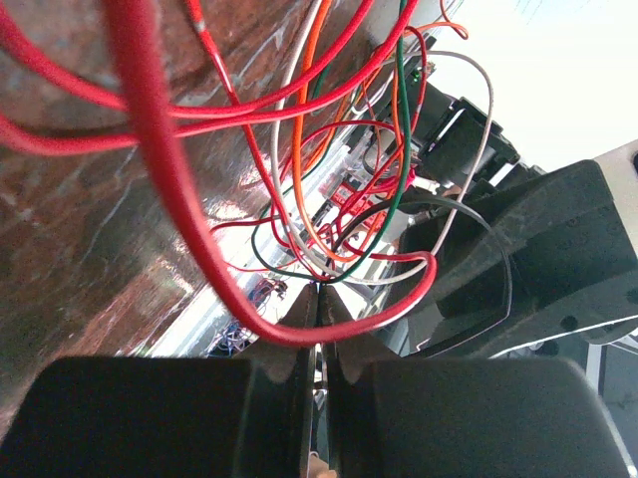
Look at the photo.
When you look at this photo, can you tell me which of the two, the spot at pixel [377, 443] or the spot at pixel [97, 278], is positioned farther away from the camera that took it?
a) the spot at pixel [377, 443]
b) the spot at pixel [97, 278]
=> b
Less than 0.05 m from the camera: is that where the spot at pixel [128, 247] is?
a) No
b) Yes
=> a
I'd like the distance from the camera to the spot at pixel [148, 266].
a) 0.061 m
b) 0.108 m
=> b
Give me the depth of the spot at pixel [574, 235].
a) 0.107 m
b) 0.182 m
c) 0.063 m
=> b
